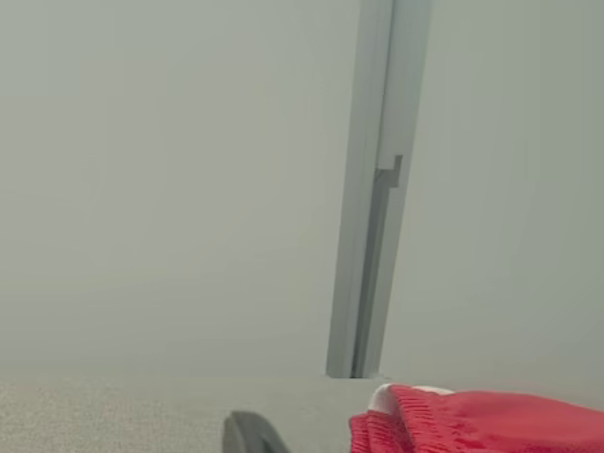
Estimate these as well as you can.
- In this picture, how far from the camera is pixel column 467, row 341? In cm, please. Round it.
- 92cm
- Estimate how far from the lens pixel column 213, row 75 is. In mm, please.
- 818mm
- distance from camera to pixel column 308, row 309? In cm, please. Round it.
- 88cm
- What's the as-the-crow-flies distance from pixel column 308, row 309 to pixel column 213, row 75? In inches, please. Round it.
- 12in
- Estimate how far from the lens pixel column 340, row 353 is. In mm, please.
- 894mm
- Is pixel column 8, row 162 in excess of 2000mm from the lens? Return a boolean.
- False
